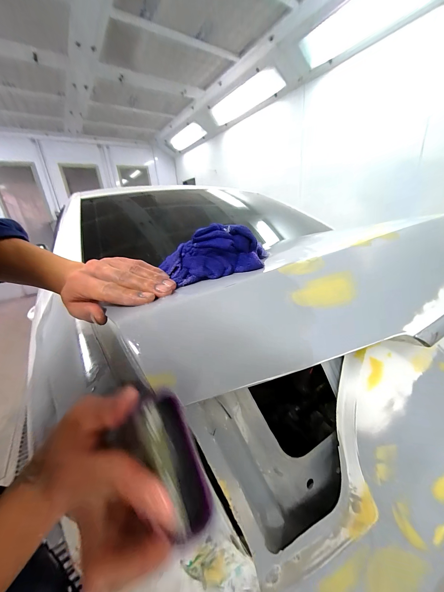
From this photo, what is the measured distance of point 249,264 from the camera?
23.9 centimetres

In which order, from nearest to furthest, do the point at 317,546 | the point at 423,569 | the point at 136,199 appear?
1. the point at 317,546
2. the point at 423,569
3. the point at 136,199

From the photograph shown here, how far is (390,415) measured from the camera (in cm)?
29.8

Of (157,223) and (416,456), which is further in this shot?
(157,223)

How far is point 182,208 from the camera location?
1.24 m

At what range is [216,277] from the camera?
244mm

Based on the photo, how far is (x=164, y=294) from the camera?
0.726ft

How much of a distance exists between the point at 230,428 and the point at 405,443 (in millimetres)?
256

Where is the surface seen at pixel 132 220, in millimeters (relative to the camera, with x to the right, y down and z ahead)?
(-526, -442, 1277)

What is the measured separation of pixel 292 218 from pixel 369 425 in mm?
1242

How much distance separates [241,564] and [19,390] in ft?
7.53

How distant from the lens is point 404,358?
0.34 m

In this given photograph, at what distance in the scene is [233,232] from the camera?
24.8 cm

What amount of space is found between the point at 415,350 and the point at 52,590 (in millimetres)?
753

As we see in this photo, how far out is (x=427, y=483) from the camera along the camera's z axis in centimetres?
28.5

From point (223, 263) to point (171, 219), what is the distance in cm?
114.5

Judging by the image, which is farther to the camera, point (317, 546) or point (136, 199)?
point (136, 199)

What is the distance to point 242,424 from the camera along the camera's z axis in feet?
0.82

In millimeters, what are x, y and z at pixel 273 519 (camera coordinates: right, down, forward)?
(54, 232, 227)

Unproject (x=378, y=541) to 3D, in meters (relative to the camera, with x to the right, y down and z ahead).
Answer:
(0.144, 0.225, 0.200)

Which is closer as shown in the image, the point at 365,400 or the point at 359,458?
the point at 359,458

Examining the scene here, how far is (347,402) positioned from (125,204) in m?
1.35

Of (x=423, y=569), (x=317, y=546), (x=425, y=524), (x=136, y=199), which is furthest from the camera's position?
(x=136, y=199)
